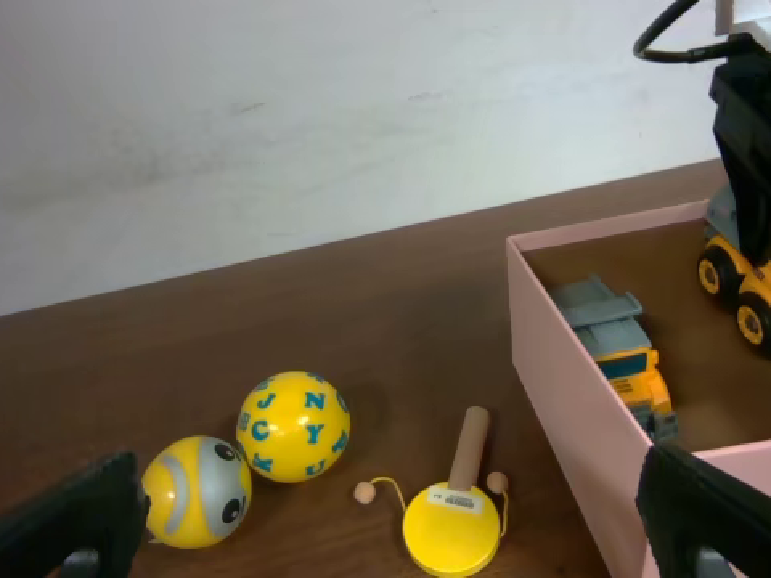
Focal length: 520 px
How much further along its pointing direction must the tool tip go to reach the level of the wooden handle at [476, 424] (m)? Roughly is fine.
0.17
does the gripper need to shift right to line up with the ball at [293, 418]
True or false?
False.
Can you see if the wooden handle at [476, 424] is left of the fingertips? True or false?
False.
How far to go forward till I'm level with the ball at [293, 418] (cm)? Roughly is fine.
15
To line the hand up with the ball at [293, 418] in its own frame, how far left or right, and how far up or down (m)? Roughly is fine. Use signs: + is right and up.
[-0.06, -0.11]
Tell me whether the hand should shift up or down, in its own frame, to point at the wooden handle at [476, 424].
down
